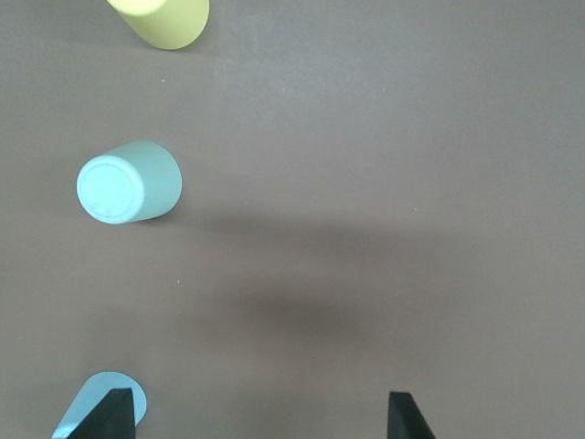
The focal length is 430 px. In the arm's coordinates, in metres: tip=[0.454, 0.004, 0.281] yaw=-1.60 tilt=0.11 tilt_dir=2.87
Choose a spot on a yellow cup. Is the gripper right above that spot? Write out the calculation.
Yellow cup: at (163, 7)
Going straight down, the gripper lands at: (288, 240)
Offset right in the image ≈ -0.089 m
Offset up in the image ≈ 0.198 m
Image right, in the arm's axes = (cos(yaw), sin(yaw)) = (cos(-1.60), sin(-1.60)) = (-0.029, -1.000)
Image up, in the arm's axes = (-sin(yaw), cos(yaw)) = (1.000, -0.029)
Move = offset right × image right + offset up × image up = -0.089 × (-0.029, -1.000) + 0.198 × (1.000, -0.029) = (0.201, 0.083) m
Goal = tip + move = (0.454, 0.004) + (0.201, 0.083) = (0.655, 0.087) m
Distance to move = √(0.201² + 0.083²) = 0.217 m
Lined up (within 0.02 m)? 0.217 ≥ 0.02, so no
